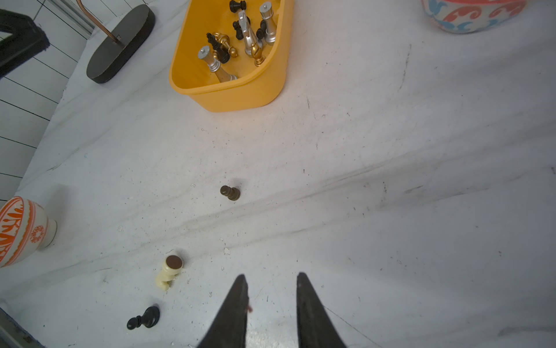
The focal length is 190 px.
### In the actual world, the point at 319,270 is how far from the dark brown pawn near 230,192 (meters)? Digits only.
0.126

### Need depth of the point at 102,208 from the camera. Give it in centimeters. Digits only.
34.4

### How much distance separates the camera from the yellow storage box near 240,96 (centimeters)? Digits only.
24.6

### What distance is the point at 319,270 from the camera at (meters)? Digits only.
0.193

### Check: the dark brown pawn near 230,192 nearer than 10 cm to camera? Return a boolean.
False

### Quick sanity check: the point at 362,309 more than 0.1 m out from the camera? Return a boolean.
True

